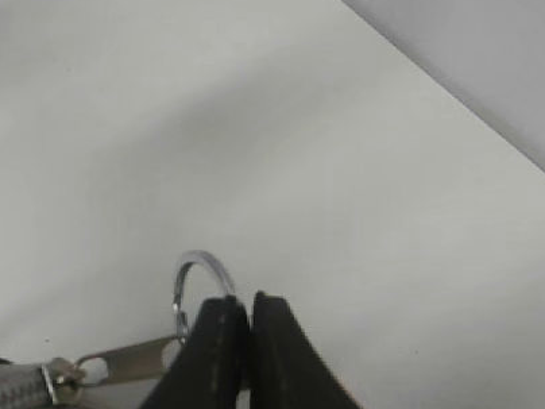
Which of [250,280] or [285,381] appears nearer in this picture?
[285,381]

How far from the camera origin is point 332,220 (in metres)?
0.324

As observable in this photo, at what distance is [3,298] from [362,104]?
20.8 cm

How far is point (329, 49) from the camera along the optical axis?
0.384 m

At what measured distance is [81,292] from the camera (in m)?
0.310

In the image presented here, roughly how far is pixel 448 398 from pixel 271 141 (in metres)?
0.154

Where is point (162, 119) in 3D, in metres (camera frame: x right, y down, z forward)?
(-0.060, -0.047, 0.360)

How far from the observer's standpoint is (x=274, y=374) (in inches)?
3.54

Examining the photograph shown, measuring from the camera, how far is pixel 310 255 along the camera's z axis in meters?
0.314

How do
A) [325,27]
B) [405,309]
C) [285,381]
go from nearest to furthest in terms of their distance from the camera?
[285,381], [405,309], [325,27]

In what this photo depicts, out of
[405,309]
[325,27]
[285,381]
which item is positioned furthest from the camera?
[325,27]

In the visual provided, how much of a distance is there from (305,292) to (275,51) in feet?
0.497

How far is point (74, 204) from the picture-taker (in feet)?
1.100

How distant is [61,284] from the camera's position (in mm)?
311

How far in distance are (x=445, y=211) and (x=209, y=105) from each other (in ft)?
0.452

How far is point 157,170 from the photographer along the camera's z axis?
1.126ft

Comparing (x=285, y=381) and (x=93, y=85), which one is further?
(x=93, y=85)

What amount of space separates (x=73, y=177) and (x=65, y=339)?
8.9 centimetres

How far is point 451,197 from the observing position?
1.086 feet

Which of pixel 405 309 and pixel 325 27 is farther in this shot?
pixel 325 27

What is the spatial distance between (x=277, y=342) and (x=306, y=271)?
21.2 centimetres

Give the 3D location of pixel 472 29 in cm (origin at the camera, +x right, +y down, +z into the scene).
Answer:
(9.9, -8.7, 33.2)

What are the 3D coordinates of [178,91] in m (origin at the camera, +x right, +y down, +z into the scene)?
(-0.053, -0.064, 0.371)
